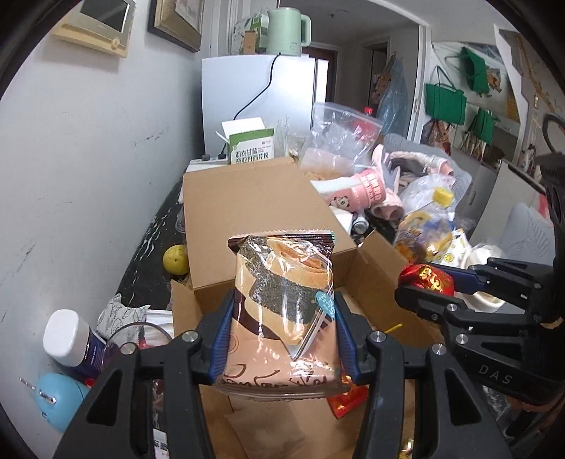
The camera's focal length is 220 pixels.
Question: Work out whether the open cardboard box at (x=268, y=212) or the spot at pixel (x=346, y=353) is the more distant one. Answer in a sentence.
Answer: Of the open cardboard box at (x=268, y=212) and the spot at pixel (x=346, y=353), the more remote from the camera is the open cardboard box at (x=268, y=212).

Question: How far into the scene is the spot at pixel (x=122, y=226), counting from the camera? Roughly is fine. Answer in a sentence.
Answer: Relative to the camera, the spot at pixel (x=122, y=226) sits at a depth of 371 mm.

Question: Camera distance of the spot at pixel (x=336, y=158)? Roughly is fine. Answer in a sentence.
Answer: The spot at pixel (x=336, y=158) appears at a camera distance of 508 mm.

